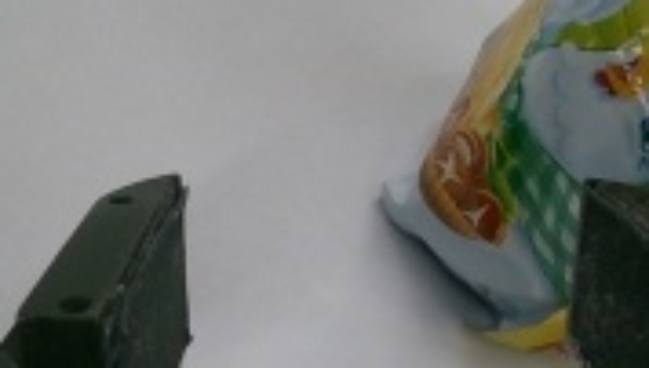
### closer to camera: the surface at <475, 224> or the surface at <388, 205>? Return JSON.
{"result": "surface at <475, 224>"}

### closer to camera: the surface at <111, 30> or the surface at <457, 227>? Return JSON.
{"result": "surface at <457, 227>"}

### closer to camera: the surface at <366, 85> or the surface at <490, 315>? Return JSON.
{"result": "surface at <490, 315>"}

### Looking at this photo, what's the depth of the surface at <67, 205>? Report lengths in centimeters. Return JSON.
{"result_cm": 18.4}

